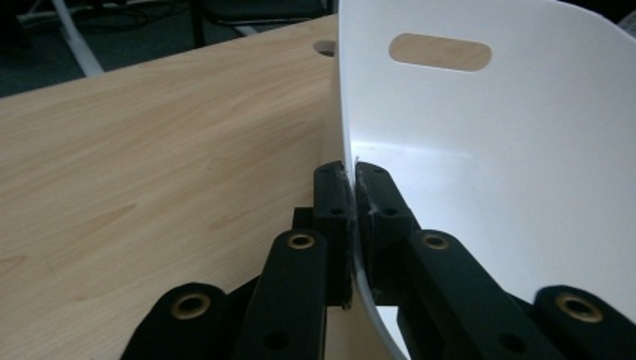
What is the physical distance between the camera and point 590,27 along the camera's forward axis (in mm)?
221

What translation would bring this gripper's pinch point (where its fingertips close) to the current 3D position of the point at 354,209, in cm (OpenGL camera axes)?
(0.1, -0.1, 2.1)

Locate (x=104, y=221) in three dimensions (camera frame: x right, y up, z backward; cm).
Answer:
(-15.9, -3.0, -24.1)

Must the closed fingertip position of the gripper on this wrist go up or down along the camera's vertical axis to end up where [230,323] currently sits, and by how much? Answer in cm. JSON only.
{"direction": "down", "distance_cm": 2.0}

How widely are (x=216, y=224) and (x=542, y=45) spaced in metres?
0.28

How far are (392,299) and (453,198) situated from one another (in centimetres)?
22.1

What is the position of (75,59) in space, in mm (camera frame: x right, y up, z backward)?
(-1056, 529, -1408)

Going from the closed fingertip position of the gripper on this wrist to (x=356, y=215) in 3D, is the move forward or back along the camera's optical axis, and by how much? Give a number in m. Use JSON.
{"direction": "back", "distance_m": 0.023}

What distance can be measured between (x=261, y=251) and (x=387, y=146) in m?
0.15

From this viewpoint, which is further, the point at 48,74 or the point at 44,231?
the point at 48,74

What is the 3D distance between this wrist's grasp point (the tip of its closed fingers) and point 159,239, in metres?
0.18

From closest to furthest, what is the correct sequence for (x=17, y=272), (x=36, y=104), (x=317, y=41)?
(x=17, y=272), (x=36, y=104), (x=317, y=41)

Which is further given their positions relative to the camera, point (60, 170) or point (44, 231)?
point (60, 170)

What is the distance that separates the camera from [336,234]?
0.08 m

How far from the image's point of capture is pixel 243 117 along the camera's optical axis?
1.107ft

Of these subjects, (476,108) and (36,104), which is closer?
(476,108)

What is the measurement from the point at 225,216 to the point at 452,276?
0.21 metres

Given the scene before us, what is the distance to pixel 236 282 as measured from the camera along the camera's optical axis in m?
0.22

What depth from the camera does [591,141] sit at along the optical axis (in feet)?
0.74

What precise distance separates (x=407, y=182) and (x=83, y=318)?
0.25m

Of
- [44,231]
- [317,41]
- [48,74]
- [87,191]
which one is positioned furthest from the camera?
[48,74]

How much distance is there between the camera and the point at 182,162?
0.940 ft

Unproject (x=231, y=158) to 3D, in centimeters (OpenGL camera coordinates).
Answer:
(-7.8, 2.0, -29.7)

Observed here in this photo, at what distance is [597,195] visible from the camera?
0.22 metres

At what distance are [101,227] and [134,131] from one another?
0.11 m

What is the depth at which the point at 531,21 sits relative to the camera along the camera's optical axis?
0.24 metres

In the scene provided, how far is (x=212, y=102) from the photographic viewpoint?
13.71 inches
